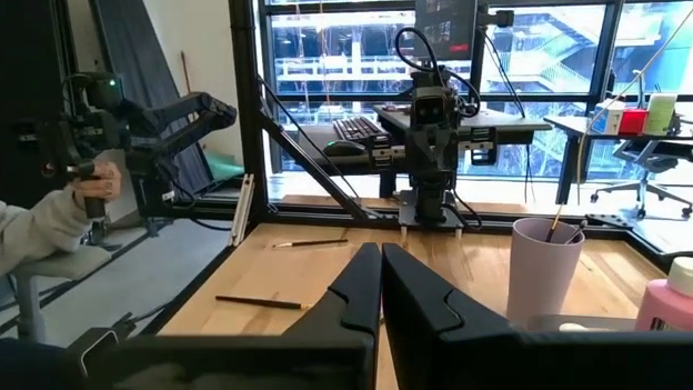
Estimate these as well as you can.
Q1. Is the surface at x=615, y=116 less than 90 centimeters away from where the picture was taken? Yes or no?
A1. no

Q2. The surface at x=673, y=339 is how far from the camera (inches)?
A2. Roughly 1.4 inches from the viewpoint.

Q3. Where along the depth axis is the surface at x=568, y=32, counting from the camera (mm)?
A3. Roughly 3131 millimeters.

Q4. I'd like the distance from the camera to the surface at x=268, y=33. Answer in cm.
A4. Looks like 347.7 centimeters.

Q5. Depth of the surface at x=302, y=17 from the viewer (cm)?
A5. The camera is 338.2 centimeters from the surface at x=302, y=17.

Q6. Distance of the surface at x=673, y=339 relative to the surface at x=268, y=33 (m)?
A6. I get 3.868 meters.

